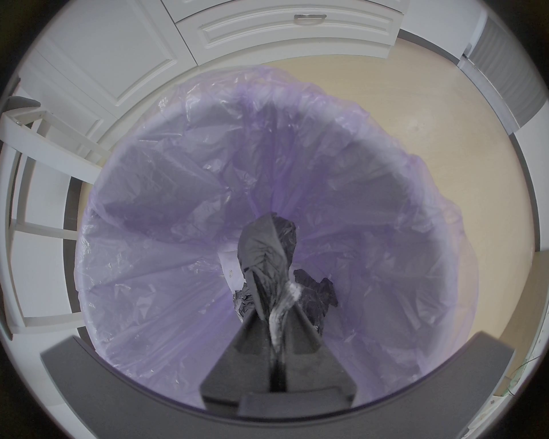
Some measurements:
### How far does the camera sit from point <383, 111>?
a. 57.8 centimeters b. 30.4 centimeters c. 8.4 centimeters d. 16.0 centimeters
b.

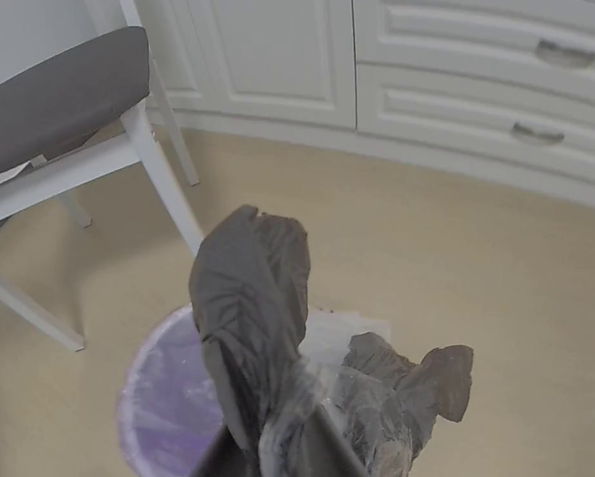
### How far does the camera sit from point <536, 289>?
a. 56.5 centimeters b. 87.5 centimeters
a.

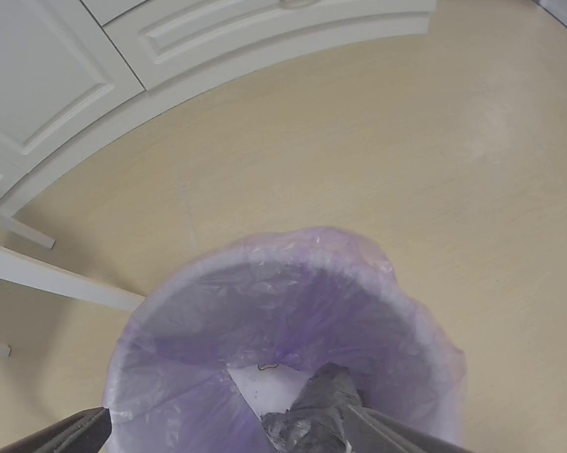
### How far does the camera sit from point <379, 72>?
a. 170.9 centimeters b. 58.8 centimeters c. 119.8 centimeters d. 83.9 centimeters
b.

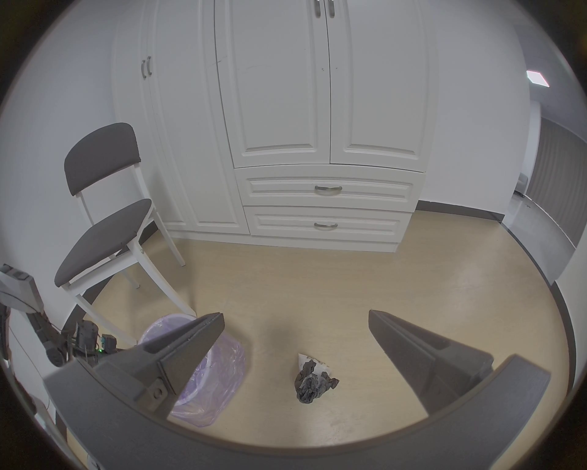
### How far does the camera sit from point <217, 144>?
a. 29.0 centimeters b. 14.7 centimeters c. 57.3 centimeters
c.

